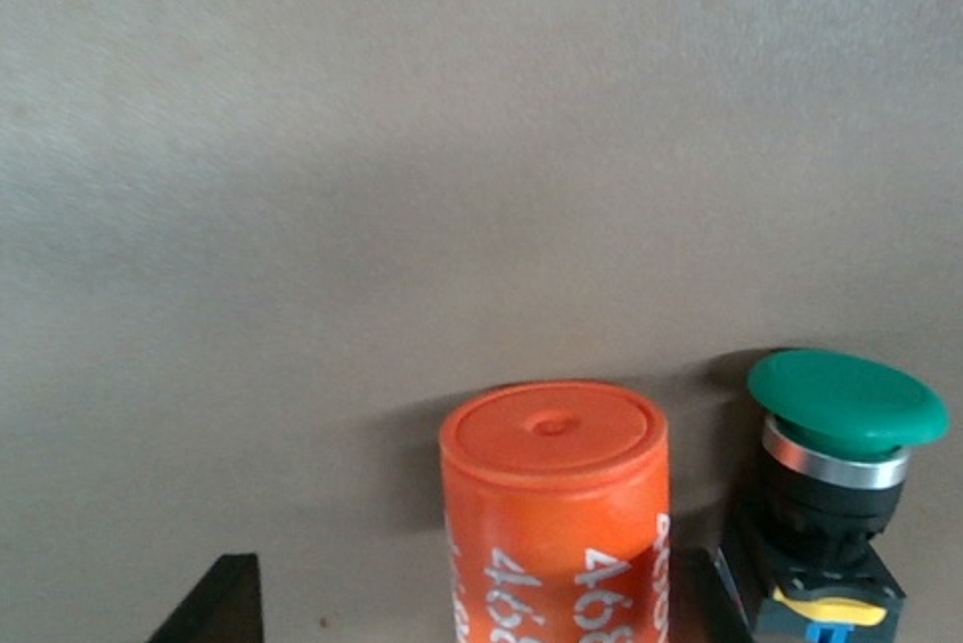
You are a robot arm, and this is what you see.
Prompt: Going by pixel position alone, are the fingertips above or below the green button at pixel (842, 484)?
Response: below

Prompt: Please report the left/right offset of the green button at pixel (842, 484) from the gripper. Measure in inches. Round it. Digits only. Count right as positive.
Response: 3

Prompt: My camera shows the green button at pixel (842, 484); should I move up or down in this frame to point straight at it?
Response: up

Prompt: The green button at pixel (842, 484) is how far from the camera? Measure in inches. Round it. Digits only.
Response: 6

